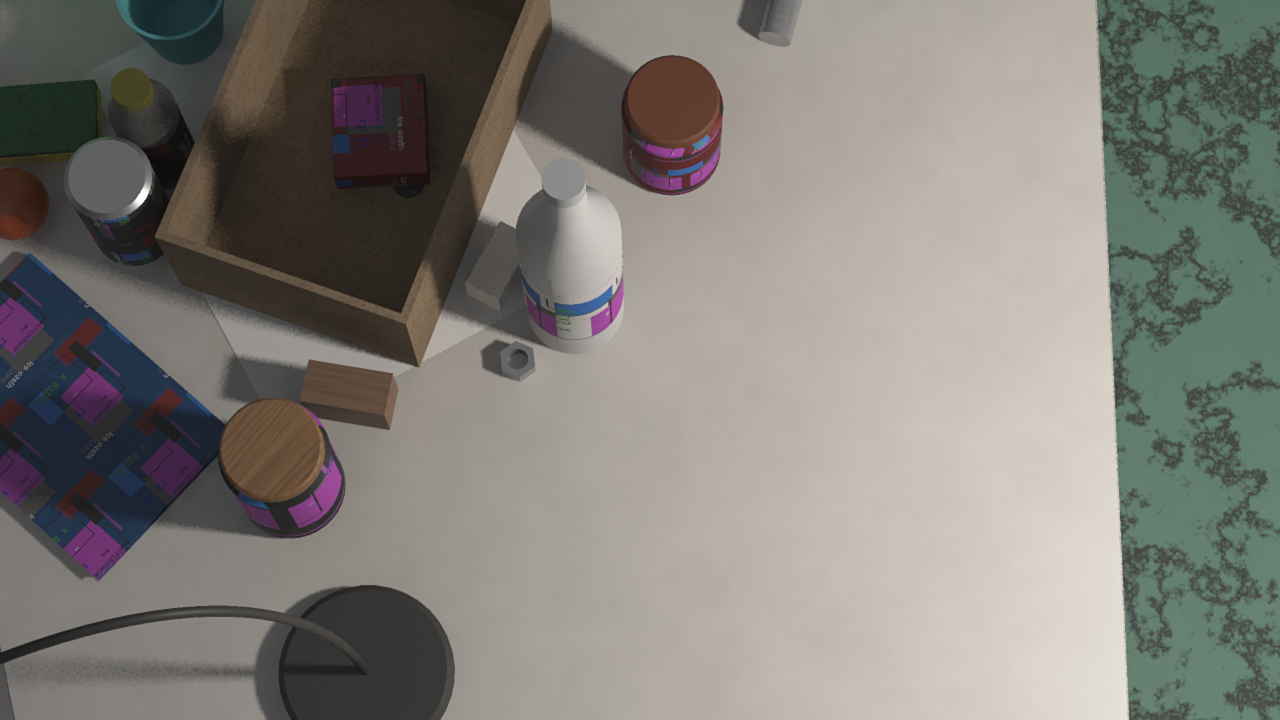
### Give me the depth of the ball seen at (21, 204). Measure in feet.
6.9 ft

### Between the nut seen at (517, 350) and the spot at (821, 11), what's the distance, in feet?
1.2 ft

### Checking: how far is the nut seen at (517, 350) from my camera right now, in feet?
7.0 ft

### how far apart the bottle seen at (151, 123) and the block seen at (349, 394)
Measure in feet.
0.8 ft

